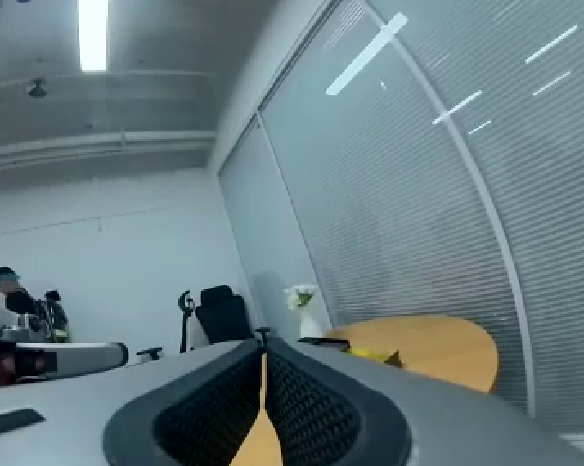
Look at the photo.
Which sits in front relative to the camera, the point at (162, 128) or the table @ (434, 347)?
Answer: the table @ (434, 347)
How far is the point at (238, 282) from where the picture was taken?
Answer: That's 269.7 cm.
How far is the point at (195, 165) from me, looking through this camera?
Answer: Somewhere near 283.4 cm.
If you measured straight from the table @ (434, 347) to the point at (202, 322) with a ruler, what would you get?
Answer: 214.4 cm or so.
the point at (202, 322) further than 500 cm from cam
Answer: nope
